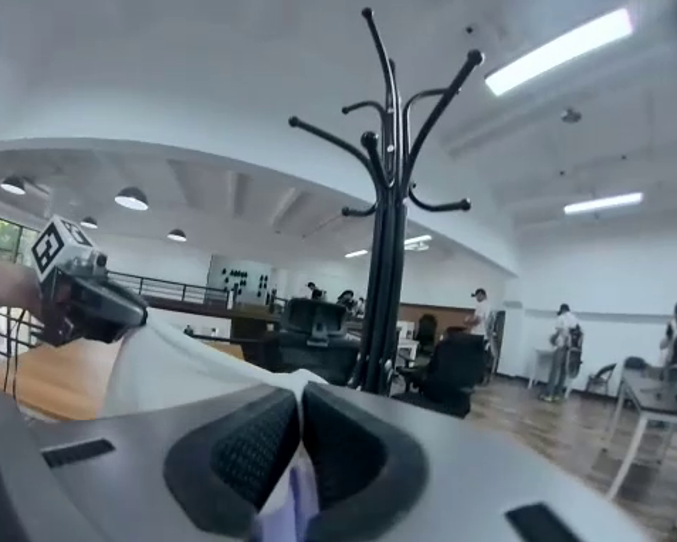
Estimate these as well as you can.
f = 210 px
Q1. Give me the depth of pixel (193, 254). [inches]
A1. The camera is 222.5 inches from pixel (193, 254).

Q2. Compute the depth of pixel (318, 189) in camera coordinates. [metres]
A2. It's about 1.885 metres away.

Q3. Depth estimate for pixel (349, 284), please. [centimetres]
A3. Estimated at 683.6 centimetres.

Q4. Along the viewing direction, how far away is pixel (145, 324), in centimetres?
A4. Its depth is about 18.4 centimetres.

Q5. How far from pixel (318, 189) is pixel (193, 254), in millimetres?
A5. 5673 millimetres

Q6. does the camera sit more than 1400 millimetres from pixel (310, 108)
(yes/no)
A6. yes

